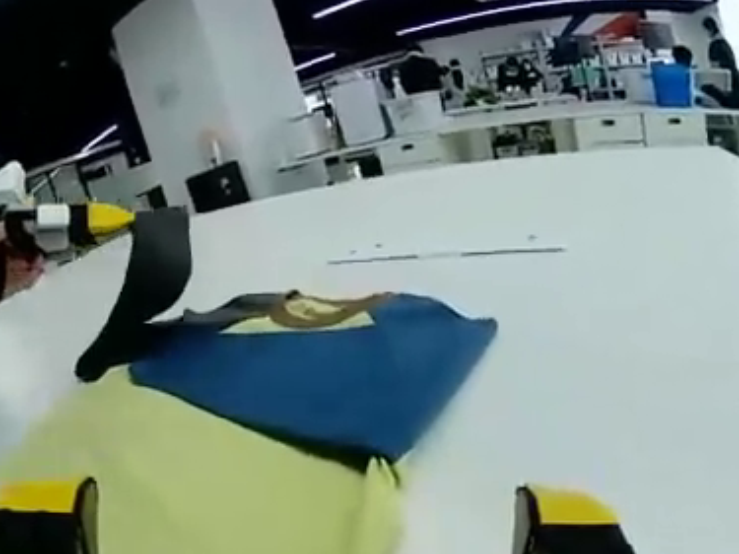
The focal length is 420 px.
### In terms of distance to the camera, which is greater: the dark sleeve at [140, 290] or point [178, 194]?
Farther: point [178, 194]

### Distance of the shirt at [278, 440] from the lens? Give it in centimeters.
Its depth is about 24 cm.

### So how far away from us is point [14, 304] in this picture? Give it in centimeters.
Somewhere near 97 cm.

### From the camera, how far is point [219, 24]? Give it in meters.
Point [219, 24] sits about 2.47 m away.

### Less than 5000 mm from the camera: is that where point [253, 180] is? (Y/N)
Y.

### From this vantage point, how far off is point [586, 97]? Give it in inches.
The camera is 179 in from point [586, 97].

